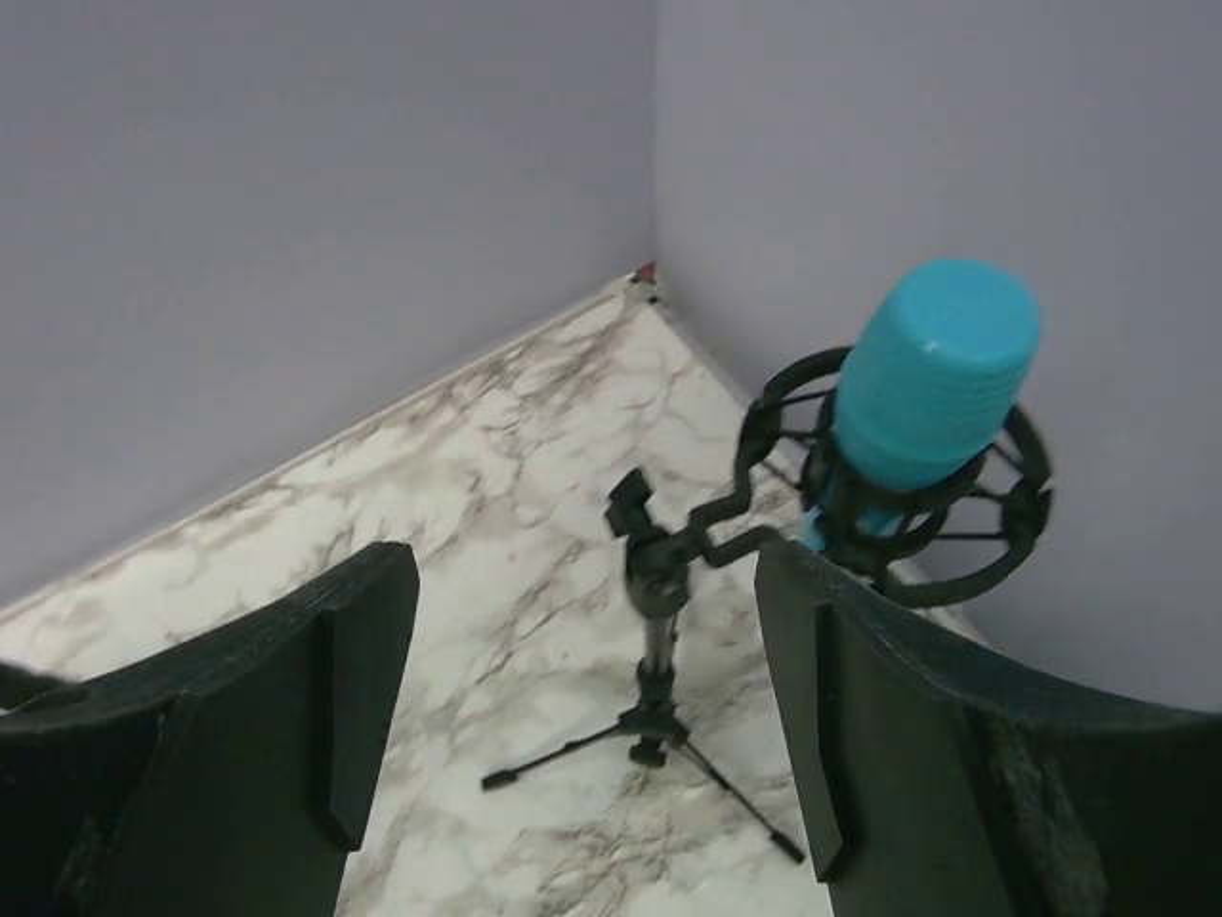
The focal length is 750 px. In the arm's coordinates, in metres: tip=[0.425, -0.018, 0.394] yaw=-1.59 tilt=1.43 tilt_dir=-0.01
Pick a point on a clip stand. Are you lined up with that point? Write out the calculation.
Clip stand: at (659, 554)
Going straight down, the gripper lands at: (642, 810)
Offset right in the image ≈ 0.015 m
Offset up in the image ≈ 0.037 m
Image right, in the arm's axes = (cos(yaw), sin(yaw)) = (cos(-1.59), sin(-1.59)) = (-0.019, -1.000)
Image up, in the arm's axes = (-sin(yaw), cos(yaw)) = (1.000, -0.019)
Move = offset right × image right + offset up × image up = 0.015 × (-0.019, -1.000) + 0.037 × (1.000, -0.019) = (0.037, -0.016) m
New position = tip + move = (0.425, -0.018) + (0.037, -0.016) = (0.462, -0.034) m
Distance to move = √(0.037² + (-0.016)²) = 0.040 m
Lined up (within 0.02 m)? 0.040 ≥ 0.02, so no
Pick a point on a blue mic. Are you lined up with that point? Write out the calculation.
Blue mic: at (940, 362)
Going straight down, the gripper lands at: (642, 810)
Offset right in the image ≈ 0.084 m
Offset up in the image ≈ 0.052 m
Image right, in the arm's axes = (cos(yaw), sin(yaw)) = (cos(-1.59), sin(-1.59)) = (-0.019, -1.000)
Image up, in the arm's axes = (-sin(yaw), cos(yaw)) = (1.000, -0.019)
Move = offset right × image right + offset up × image up = 0.084 × (-0.019, -1.000) + 0.052 × (1.000, -0.019) = (0.050, -0.085) m
New position = tip + move = (0.425, -0.018) + (0.050, -0.085) = (0.475, -0.103) m
Distance to move = √(0.050² + (-0.085)²) = 0.099 m
Lined up (within 0.02 m)? 0.099 ≥ 0.02, so no
